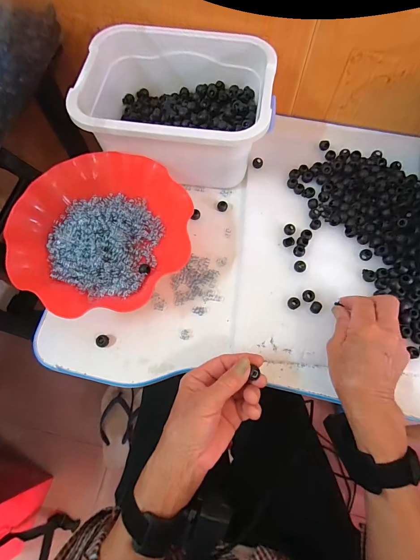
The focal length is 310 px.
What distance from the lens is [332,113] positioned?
513 millimetres

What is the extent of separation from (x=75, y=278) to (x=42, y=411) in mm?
809

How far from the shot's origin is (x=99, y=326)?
0.39 m

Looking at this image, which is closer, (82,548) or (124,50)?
(82,548)

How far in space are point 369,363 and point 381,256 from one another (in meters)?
0.17

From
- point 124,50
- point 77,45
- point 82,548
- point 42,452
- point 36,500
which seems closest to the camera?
point 82,548

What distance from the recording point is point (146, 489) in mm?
291

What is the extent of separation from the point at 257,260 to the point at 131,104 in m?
0.33

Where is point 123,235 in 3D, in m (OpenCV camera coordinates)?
(-0.121, -0.062, 0.427)

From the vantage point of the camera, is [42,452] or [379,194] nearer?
[379,194]

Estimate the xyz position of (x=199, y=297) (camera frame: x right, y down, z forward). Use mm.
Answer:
(-14, 23, 412)

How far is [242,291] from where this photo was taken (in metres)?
0.41

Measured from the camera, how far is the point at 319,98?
0.49m

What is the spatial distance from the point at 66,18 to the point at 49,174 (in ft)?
0.83

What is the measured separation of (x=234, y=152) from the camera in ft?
1.43

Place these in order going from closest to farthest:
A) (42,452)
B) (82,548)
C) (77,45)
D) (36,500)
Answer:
1. (82,548)
2. (77,45)
3. (36,500)
4. (42,452)

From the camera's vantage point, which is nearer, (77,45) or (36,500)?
(77,45)

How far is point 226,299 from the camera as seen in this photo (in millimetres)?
409

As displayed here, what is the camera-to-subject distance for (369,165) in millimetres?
452

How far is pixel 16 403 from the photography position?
977 mm

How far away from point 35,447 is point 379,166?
45.54 inches

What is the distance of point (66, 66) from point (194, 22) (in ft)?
0.72

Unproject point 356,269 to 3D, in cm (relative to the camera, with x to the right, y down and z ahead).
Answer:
(19.8, -1.4, 41.2)
